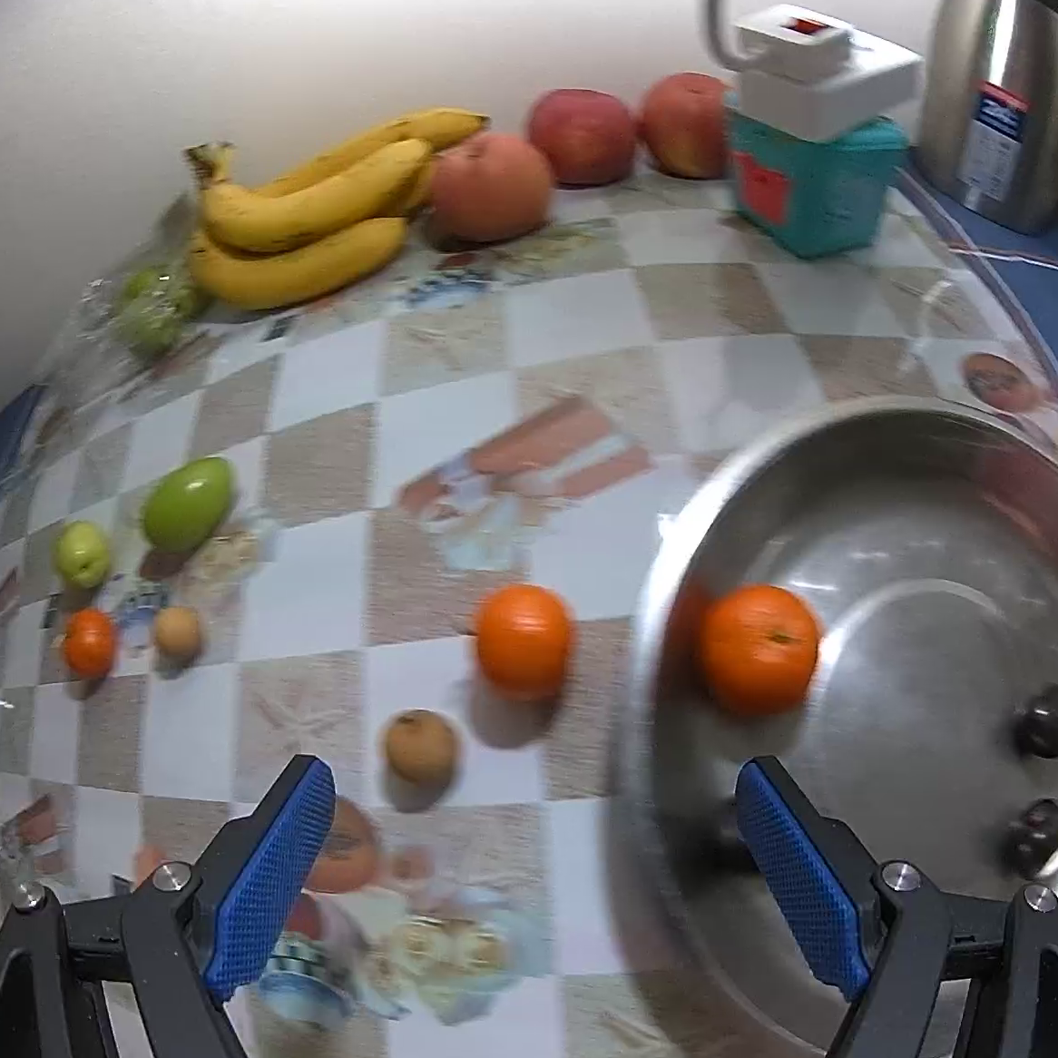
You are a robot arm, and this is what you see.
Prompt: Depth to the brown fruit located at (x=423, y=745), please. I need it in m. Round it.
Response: Close to 0.17 m.

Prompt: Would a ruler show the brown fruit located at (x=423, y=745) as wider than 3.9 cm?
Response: nope

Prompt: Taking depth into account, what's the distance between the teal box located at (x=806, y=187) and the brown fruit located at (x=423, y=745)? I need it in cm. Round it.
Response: Estimated: 30 cm.

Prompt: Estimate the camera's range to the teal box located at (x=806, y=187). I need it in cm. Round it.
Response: Looks like 19 cm.

